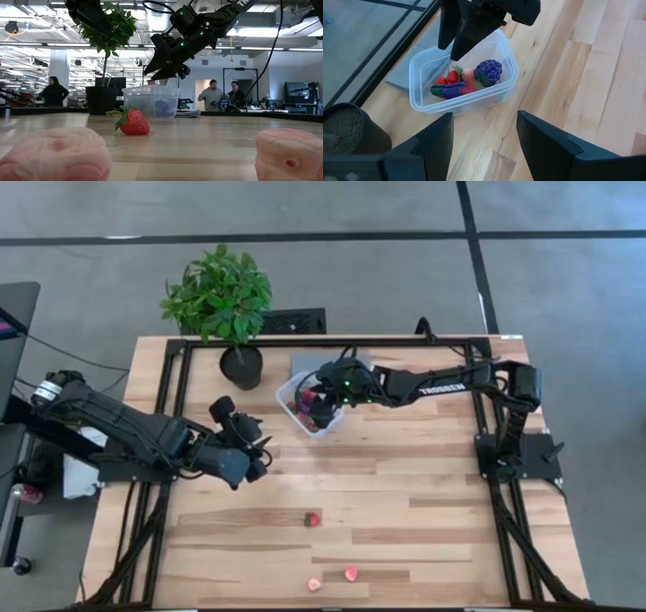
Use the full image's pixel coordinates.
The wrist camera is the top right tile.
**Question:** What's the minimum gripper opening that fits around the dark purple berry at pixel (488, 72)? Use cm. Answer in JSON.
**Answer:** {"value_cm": 4.5}

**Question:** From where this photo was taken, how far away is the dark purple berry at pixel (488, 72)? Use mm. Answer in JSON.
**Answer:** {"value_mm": 323}

